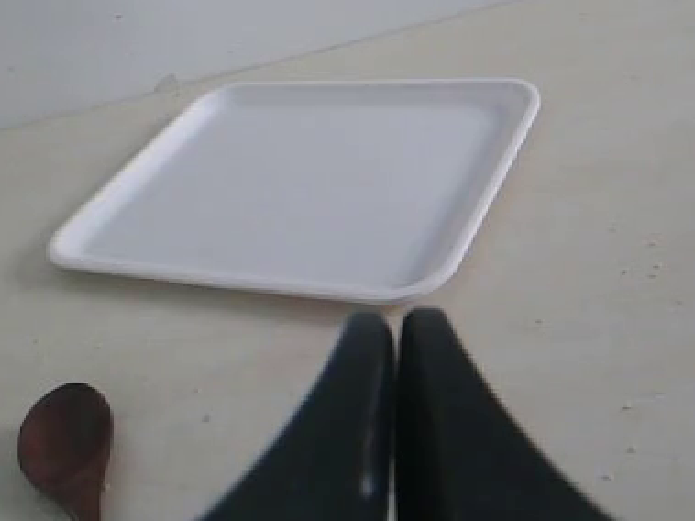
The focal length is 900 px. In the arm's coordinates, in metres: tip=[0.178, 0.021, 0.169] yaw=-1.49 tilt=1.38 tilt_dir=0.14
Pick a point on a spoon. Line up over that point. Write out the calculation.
Spoon: pixel (66, 430)
Where the gripper would land: below the picture
Offset right in the picture ≈ -0.198 m
Offset up in the picture ≈ 0.181 m
Picture right, in the arm's axes = (cos(yaw), sin(yaw)) = (cos(-1.49), sin(-1.49)) = (0.081, -0.997)
Picture up, in the arm's axes = (-sin(yaw), cos(yaw)) = (0.997, 0.081)
Move = offset right · picture right + offset up · picture up = -0.198 · (0.081, -0.997) + 0.181 · (0.997, 0.081) = (0.164, 0.212) m
Target = tip + move = (0.178, 0.021) + (0.164, 0.212) = (0.342, 0.233) m
Distance to move = √(0.164² + 0.212²) = 0.268 m
Lined up to begin with (within 0.02 m)? 0.268 ≥ 0.02, so no
